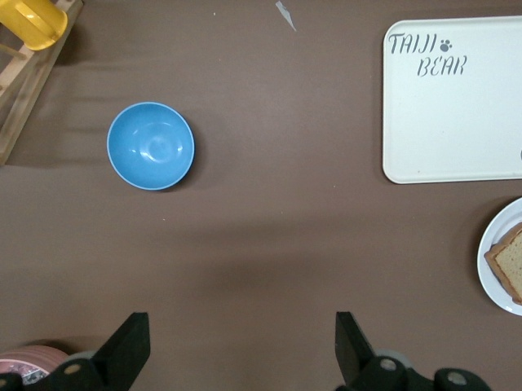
Q: Width across the blue bowl at <151, 146>, please.
A: 5.2 inches
Q: What's the camera depth reading for the blue bowl at <151, 146>?
A: 20.6 inches
